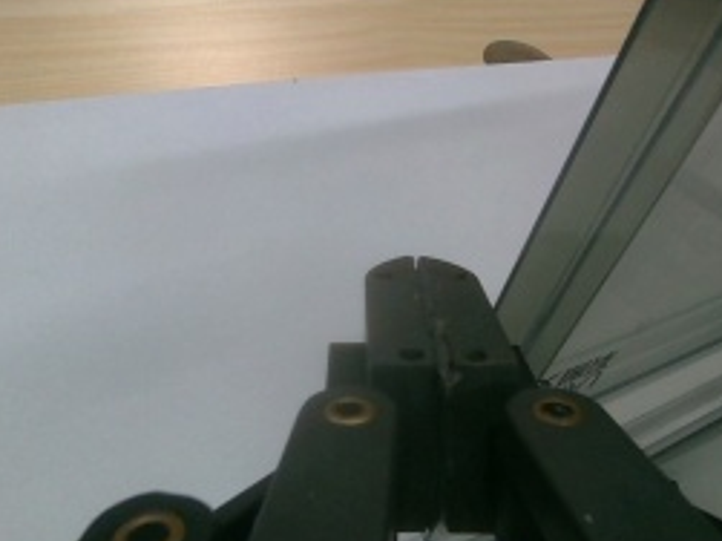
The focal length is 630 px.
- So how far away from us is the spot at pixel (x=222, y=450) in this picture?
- 7.1 in
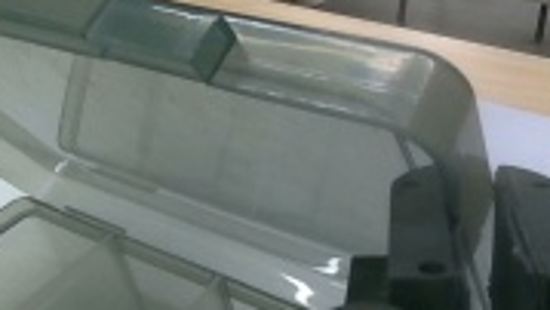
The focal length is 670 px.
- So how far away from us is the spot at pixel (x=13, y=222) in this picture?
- 10.8 in
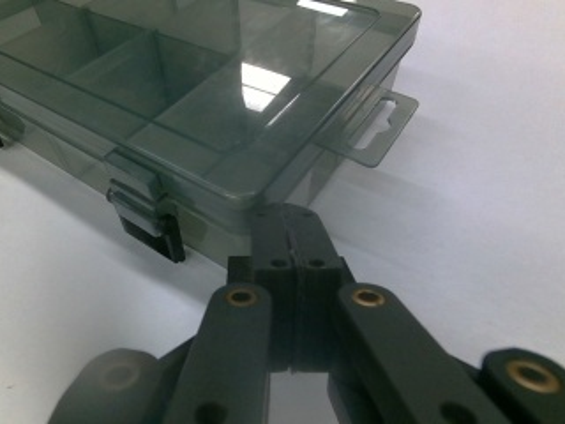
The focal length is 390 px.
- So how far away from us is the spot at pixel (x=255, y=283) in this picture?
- 3.0 in
